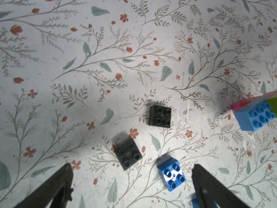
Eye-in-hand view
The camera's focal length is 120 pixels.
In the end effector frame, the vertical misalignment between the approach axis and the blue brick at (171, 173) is 0.077m down.
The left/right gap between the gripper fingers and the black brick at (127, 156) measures 0.012m left.
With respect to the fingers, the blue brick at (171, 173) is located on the right.
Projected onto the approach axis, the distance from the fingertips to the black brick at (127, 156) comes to 0.054m.
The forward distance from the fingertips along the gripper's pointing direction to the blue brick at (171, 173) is 0.048m.
